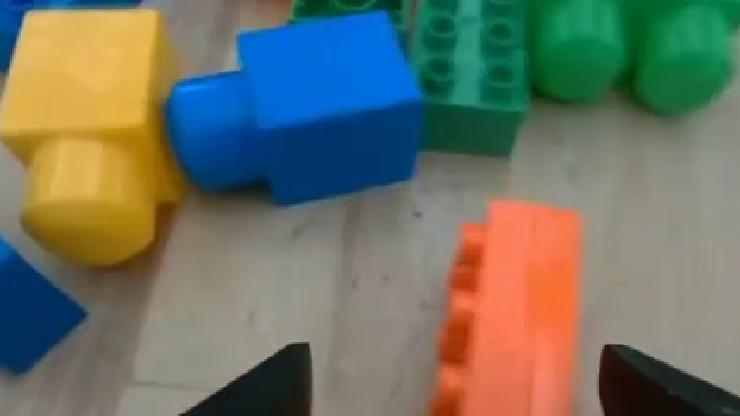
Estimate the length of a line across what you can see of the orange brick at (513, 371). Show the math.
Physical size: about 2.6 cm
Opposite edges: (437, 367), (572, 375)
Size in the image = sqrt((572 - 437)^2 + (375 - 367)^2) = 135 px
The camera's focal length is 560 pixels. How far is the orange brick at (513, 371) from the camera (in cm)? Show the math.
Depth = focal length * physical size / size in the image = 560 * 2.6 / 135 = 10.8 cm
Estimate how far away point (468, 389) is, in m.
0.106
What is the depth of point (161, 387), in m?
0.126
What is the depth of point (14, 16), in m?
0.148
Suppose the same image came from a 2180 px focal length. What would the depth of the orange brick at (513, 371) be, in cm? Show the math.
Depth = focal length * physical size / size in the image = 2180 * 2.6 / 135 = 42.0 cm
